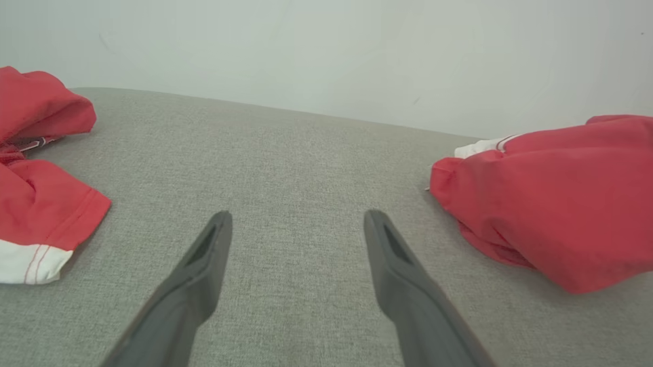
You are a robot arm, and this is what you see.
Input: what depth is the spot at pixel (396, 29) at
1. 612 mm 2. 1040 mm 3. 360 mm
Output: 1
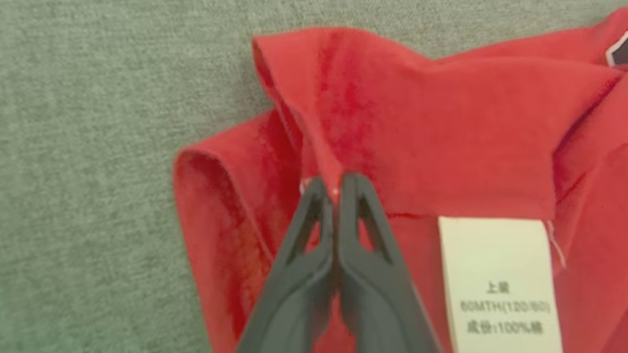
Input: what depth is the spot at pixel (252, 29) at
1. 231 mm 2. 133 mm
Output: 2
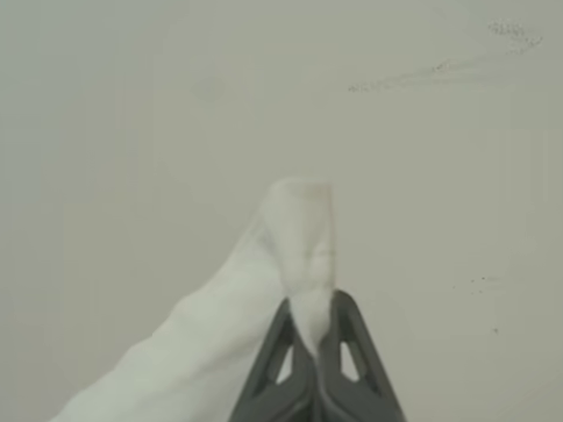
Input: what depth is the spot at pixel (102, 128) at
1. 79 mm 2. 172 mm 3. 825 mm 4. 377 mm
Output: 4
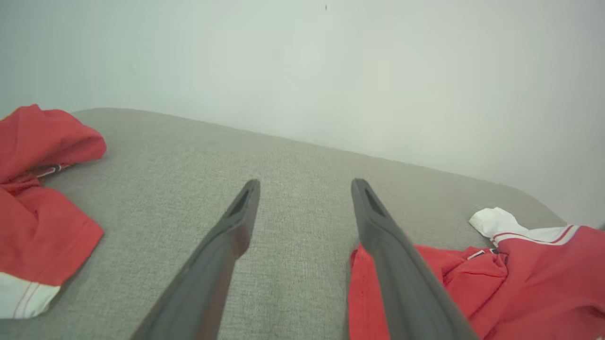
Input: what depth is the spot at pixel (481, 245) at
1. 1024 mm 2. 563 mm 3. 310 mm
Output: 3
